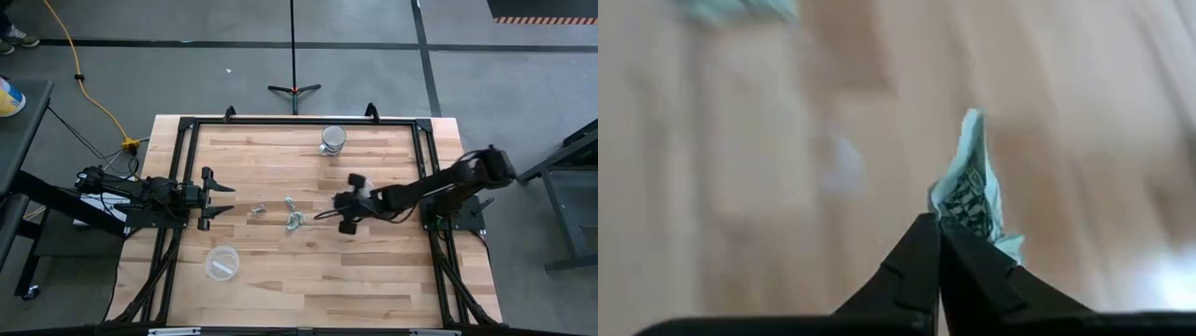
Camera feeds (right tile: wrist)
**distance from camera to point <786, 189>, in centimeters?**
Around 15.8 cm.

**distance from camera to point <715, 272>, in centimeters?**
Around 14.2 cm.

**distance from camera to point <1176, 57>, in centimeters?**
Around 25.6 cm.

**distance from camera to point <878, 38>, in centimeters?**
Around 19.3 cm.

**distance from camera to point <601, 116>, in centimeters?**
Around 14.7 cm.

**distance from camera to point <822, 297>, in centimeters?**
Around 15.0 cm.

